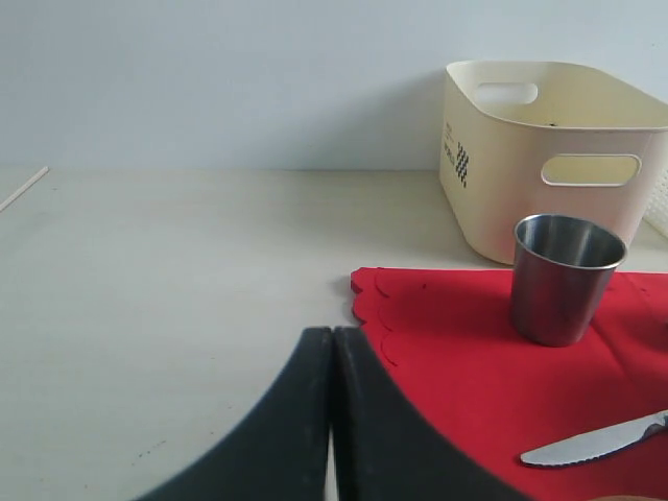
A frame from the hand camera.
estimated depth of point (52, 99): 26.0 inches.
bare tabletop (x, y): (158, 313)
